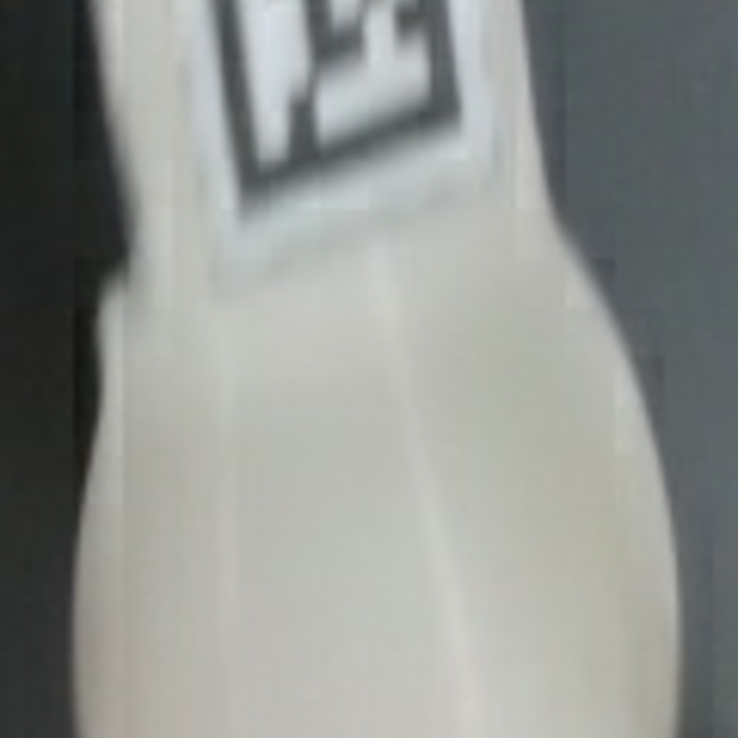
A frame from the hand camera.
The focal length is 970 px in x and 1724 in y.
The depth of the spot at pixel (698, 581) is 0.14 m.
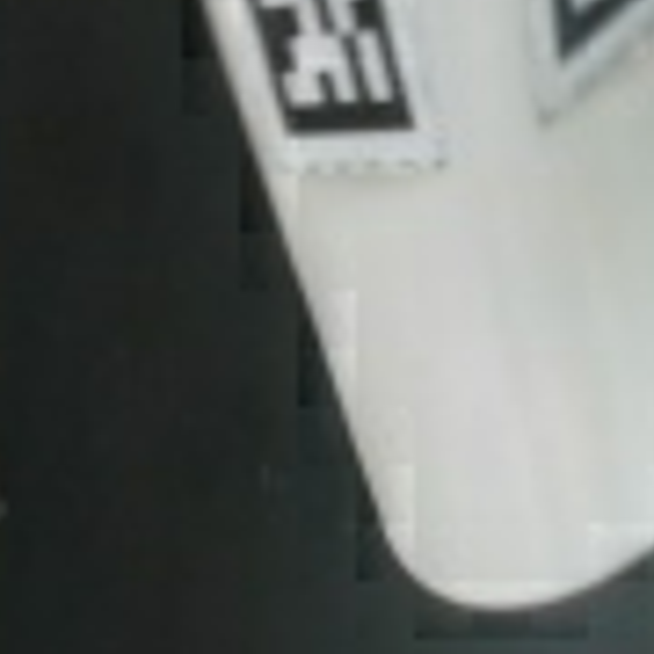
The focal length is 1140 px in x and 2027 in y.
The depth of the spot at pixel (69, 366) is 0.21 m.
